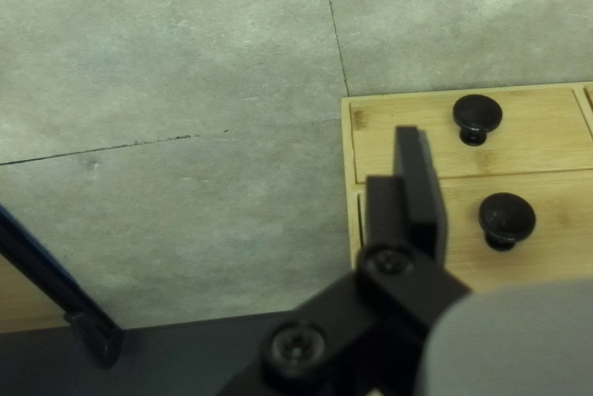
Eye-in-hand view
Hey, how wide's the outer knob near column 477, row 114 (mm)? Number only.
29

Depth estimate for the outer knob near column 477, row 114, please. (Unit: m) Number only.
0.385

